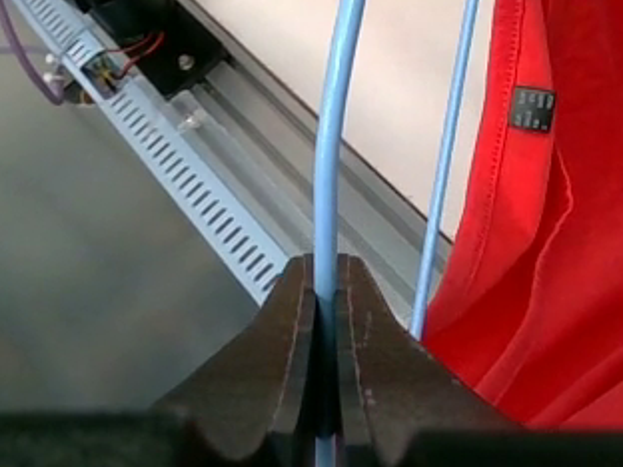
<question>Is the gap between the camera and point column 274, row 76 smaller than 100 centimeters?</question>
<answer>yes</answer>
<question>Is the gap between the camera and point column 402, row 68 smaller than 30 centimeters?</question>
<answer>no</answer>
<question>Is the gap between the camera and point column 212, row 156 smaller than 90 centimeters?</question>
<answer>yes</answer>
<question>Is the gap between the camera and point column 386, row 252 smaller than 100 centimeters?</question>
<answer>yes</answer>
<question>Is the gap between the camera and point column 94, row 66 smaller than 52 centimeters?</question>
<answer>no</answer>
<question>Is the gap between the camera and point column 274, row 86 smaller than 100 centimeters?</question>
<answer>yes</answer>
